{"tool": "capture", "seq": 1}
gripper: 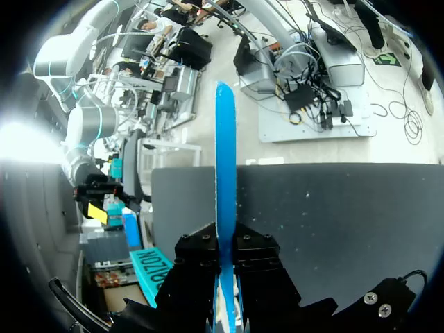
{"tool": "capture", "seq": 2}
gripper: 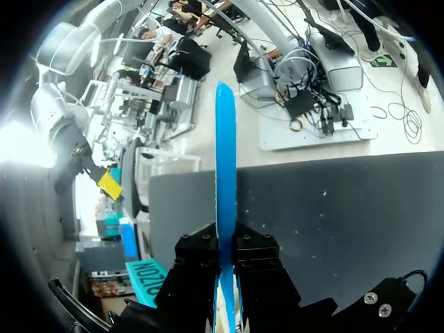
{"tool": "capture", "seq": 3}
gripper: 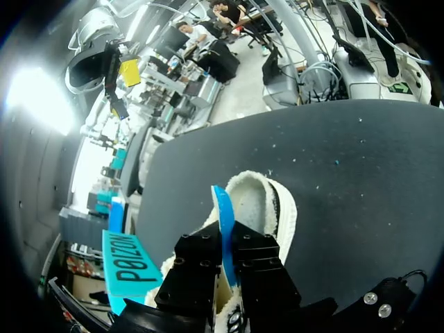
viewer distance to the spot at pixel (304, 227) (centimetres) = 13.2
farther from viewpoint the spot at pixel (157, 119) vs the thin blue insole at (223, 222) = spot at pixel (157, 119)
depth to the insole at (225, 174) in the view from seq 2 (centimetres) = 7.8
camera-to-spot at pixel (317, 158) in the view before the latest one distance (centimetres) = 76.0
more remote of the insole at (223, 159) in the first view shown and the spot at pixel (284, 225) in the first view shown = spot at pixel (284, 225) in the first view shown
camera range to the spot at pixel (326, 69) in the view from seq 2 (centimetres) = 47.6
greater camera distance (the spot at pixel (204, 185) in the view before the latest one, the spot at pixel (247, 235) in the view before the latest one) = spot at pixel (204, 185) in the view before the latest one
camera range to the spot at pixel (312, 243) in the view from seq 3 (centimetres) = 11.9
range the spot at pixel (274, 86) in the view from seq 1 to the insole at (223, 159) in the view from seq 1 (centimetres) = 89.7
